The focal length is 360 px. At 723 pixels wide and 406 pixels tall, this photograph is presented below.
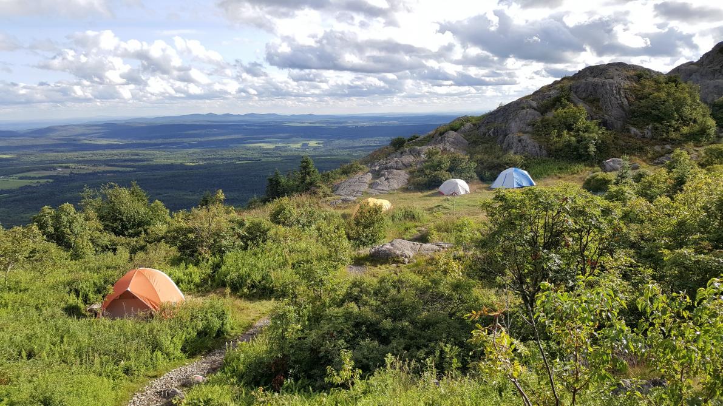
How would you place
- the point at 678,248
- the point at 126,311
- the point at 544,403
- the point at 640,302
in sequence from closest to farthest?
the point at 640,302, the point at 544,403, the point at 678,248, the point at 126,311

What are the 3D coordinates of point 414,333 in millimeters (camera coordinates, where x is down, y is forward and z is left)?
(2371, 6617, -971)

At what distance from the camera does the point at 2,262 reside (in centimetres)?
1065

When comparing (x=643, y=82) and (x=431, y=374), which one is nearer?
(x=431, y=374)

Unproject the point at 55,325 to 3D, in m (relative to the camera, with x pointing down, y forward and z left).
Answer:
(2.57, 7.63, 6.41)

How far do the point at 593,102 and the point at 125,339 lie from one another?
35.1 meters

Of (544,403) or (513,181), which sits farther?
(513,181)

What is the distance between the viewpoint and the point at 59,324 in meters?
7.65

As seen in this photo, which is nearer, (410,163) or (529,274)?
(529,274)

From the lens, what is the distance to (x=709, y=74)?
111ft

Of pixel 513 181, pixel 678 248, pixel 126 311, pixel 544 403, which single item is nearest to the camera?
pixel 544 403

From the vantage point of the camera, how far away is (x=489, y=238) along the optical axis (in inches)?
263

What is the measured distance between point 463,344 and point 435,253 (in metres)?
5.89

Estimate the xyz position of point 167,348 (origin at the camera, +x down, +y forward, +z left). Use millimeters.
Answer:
(2927, 7348, 3919)

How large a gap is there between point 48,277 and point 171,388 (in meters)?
7.00

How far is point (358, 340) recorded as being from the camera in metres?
6.55

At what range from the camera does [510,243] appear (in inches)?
245

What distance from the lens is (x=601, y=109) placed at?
29.5 m

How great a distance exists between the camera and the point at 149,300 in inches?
349

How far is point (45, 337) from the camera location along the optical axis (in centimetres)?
718

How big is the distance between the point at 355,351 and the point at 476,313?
8.47 ft

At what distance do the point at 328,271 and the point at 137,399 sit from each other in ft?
14.5

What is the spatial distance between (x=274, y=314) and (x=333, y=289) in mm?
1462
